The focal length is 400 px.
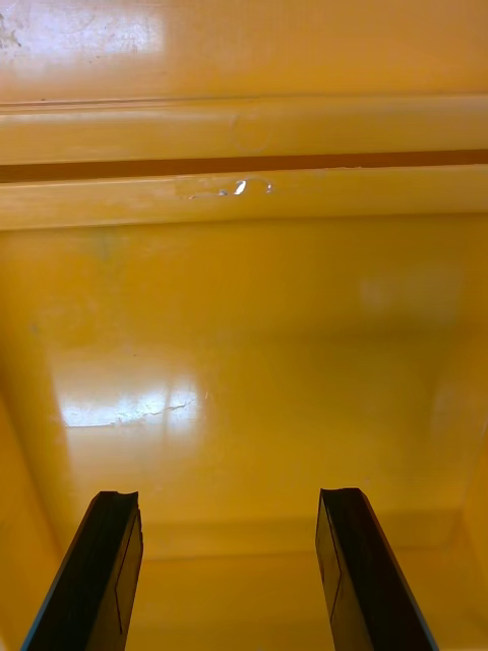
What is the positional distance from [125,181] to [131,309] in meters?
0.100

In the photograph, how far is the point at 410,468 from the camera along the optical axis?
269 millimetres

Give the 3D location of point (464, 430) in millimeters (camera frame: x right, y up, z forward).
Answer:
(148, -74, 255)

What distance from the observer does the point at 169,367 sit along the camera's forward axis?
0.759ft

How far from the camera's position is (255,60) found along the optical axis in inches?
6.58

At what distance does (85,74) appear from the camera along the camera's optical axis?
0.168 m

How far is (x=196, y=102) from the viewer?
0.564ft

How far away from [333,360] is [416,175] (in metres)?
0.126

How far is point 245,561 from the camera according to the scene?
30.3 cm

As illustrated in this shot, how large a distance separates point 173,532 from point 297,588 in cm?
9.9

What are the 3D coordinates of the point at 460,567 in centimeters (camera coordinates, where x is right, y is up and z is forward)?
(16.5, -18.3, 28.8)

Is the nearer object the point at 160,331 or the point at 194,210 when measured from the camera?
the point at 194,210

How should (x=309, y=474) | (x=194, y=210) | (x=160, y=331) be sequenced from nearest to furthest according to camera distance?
(x=194, y=210), (x=160, y=331), (x=309, y=474)

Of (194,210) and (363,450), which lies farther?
(363,450)

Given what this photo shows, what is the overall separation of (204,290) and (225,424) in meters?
0.090

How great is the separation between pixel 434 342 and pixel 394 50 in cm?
14.8

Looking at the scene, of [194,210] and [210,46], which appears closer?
[194,210]

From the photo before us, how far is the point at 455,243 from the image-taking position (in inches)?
7.97

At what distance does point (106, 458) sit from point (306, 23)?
10.28 inches

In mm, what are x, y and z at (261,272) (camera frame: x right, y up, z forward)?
(14, 23, 208)

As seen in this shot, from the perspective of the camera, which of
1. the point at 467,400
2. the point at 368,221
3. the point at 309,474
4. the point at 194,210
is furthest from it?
the point at 309,474

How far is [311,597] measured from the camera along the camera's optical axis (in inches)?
11.09

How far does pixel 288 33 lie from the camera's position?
163 millimetres
